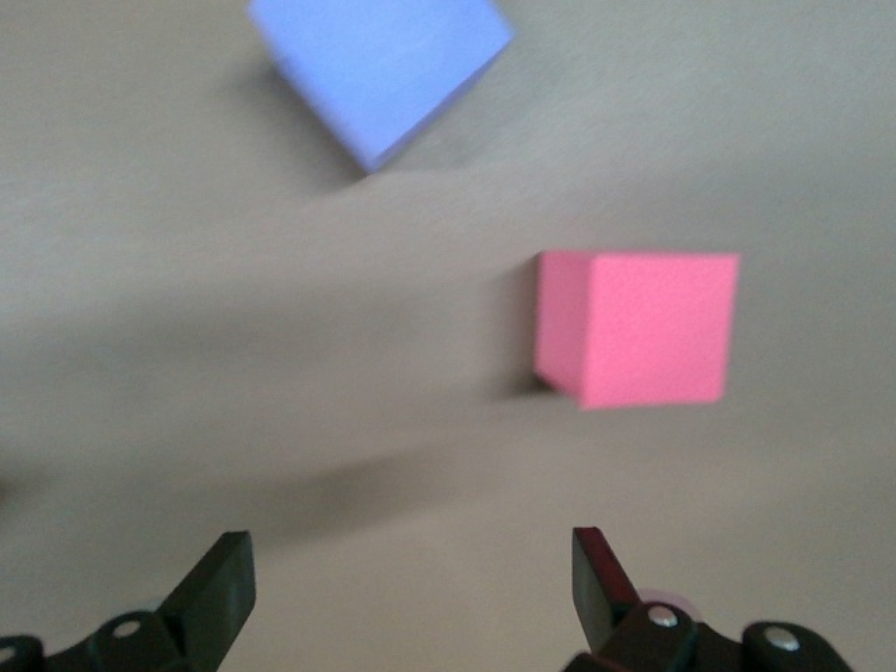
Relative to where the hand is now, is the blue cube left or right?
Left
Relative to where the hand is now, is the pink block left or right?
Right
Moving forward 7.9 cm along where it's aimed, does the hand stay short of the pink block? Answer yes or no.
No
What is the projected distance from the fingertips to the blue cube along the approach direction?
2.7 cm
